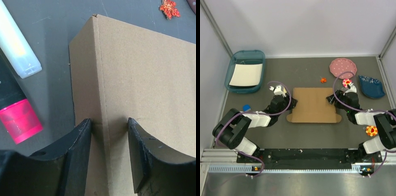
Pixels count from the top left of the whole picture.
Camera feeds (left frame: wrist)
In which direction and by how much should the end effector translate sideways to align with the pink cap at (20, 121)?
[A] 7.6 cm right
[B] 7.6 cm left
[B]
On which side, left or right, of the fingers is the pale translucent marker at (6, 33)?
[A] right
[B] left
[B]
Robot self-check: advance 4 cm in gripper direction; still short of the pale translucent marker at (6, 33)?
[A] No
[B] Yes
[B]
